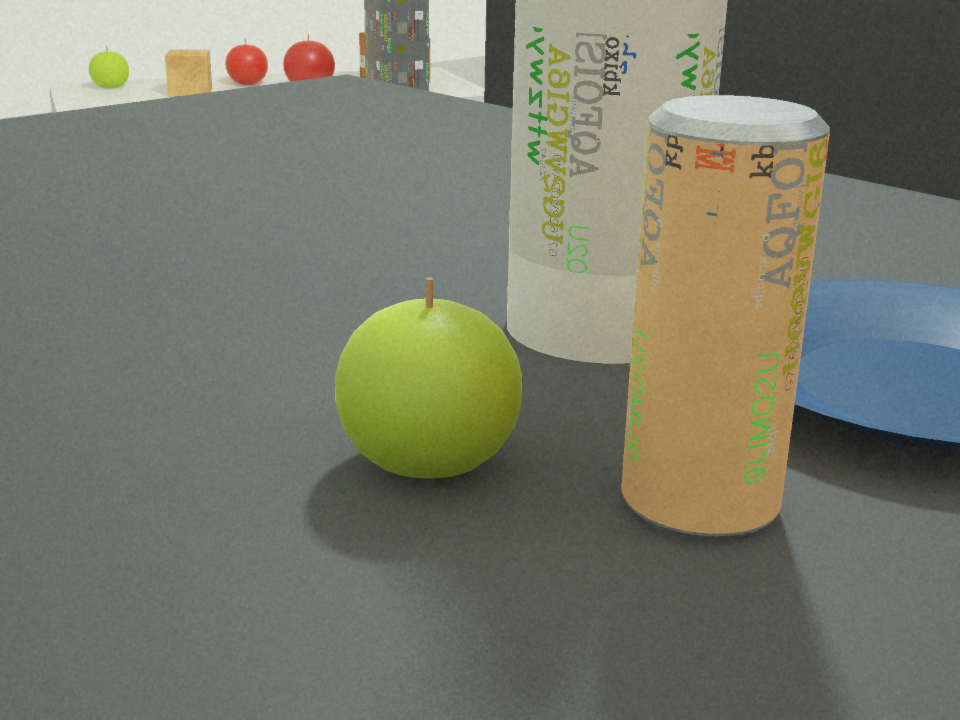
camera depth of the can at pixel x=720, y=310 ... 35.6 cm.
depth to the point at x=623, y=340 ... 52.2 cm.
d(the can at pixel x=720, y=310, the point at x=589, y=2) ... 17.2 cm.
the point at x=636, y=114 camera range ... 48.4 cm.
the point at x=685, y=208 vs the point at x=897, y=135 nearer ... The point at x=685, y=208.
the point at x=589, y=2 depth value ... 47.1 cm.
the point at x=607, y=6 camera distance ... 46.9 cm.
